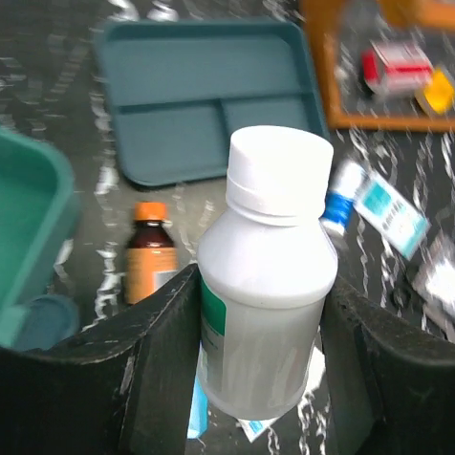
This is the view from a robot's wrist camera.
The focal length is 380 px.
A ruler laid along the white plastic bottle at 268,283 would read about 10.2 centimetres.
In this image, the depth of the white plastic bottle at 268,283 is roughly 10.5 centimetres.
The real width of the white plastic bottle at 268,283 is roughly 4.1 centimetres.
